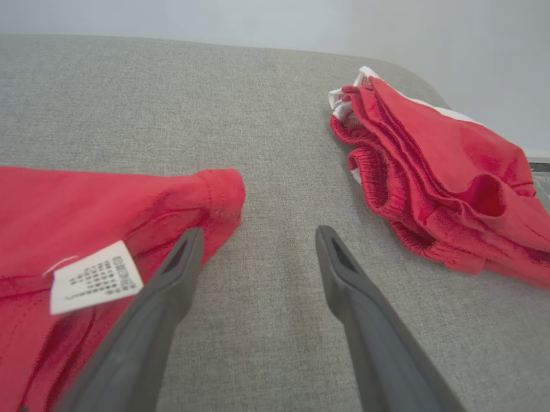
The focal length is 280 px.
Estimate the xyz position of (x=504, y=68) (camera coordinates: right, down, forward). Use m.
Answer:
(0.440, -0.263, 0.542)

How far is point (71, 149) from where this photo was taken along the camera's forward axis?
0.168 m

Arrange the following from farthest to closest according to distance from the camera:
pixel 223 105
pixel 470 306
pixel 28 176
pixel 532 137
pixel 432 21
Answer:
pixel 532 137
pixel 432 21
pixel 223 105
pixel 470 306
pixel 28 176

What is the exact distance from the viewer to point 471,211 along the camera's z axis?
0.412 feet

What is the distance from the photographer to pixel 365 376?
0.063 meters

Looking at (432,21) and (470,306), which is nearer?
(470,306)

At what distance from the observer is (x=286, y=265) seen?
0.148 meters

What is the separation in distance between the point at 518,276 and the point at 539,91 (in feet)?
2.148

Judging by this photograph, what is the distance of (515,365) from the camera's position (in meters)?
0.141

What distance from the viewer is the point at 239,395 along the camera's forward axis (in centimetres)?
11.1

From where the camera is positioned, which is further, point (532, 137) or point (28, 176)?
point (532, 137)

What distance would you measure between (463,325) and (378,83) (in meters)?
0.158

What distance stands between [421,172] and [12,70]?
0.298 metres

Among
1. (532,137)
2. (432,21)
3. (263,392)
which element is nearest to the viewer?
(263,392)

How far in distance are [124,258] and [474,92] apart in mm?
704

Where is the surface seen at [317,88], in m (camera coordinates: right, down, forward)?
(0.038, -0.106, 0.258)

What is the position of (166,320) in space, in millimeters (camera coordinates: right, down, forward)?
(-30, 31, 73)

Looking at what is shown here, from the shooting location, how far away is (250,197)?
0.169 meters

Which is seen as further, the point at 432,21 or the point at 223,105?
the point at 432,21

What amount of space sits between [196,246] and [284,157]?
0.111 meters

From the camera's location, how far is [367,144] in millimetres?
181

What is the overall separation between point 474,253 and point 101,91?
26.4cm

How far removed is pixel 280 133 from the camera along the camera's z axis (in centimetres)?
20.9
